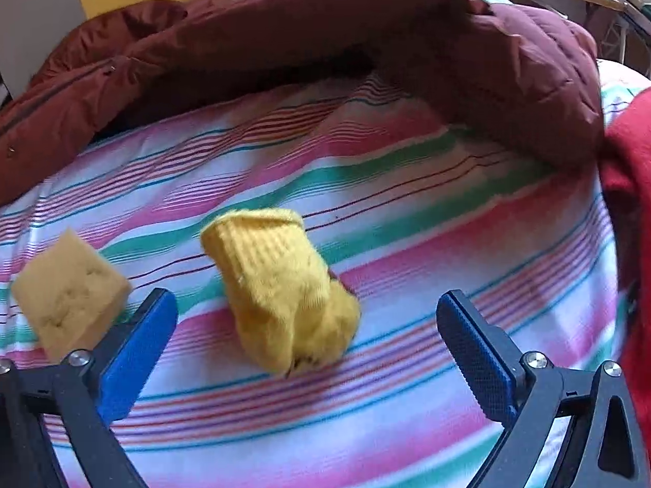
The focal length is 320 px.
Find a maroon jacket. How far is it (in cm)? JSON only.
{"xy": [307, 43], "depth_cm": 19.6}
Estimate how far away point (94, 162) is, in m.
0.233
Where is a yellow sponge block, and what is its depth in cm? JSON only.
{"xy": [67, 293], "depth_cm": 13.3}
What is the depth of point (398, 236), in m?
0.172
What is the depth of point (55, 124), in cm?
20.5
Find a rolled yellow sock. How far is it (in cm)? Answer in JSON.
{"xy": [286, 291], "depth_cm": 10.7}
